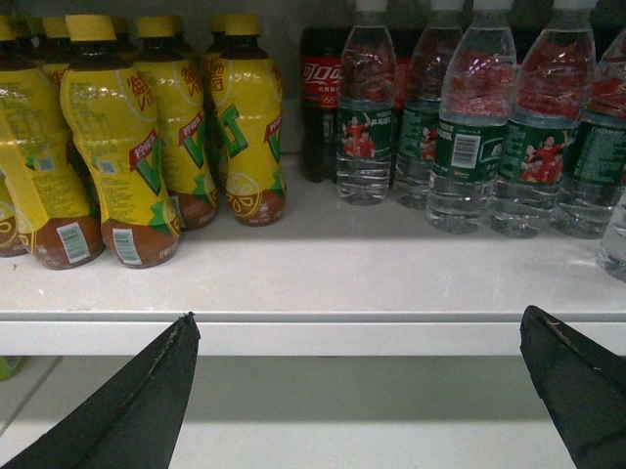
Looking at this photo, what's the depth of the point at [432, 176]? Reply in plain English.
The point at [432, 176] sits 0.409 m from the camera.

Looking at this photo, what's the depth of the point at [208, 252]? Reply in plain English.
The point at [208, 252] sits 0.386 m from the camera.

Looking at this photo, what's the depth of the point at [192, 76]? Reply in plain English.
The point at [192, 76] sits 0.355 m from the camera.

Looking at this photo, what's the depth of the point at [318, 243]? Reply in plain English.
The point at [318, 243] sits 0.403 m from the camera.

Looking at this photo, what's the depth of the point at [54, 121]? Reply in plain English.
The point at [54, 121] sits 0.308 m from the camera.

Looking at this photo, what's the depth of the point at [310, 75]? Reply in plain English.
The point at [310, 75] sits 0.464 m from the camera.

